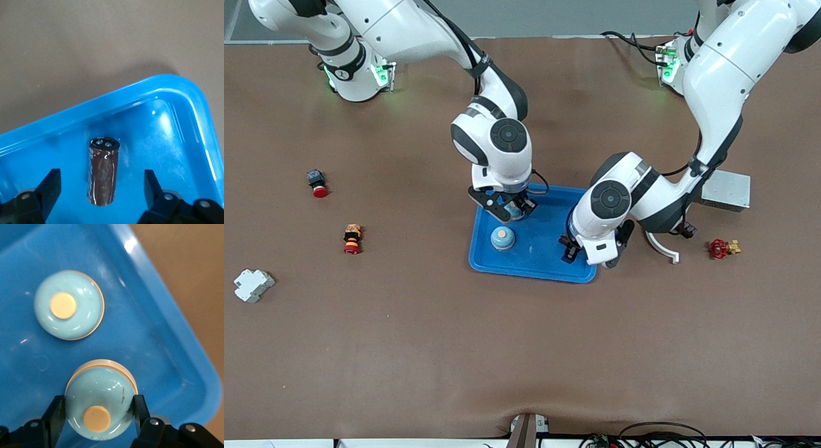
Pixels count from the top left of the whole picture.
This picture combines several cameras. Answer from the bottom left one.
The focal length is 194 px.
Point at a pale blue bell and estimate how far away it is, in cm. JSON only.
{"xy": [100, 408], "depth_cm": 13.6}
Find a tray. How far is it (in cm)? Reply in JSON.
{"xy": [171, 342], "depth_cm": 18.7}
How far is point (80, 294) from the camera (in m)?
0.157
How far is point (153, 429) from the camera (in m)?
0.106
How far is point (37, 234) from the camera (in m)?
0.182
